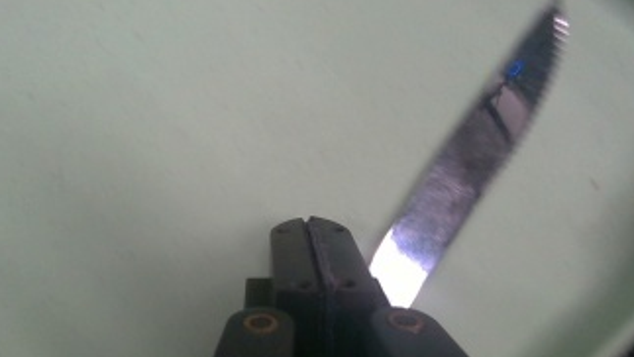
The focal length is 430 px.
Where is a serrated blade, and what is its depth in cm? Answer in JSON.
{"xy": [474, 155], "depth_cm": 11.2}
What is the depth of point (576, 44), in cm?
11.4
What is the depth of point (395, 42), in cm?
11.9
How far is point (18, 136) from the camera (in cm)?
12.5
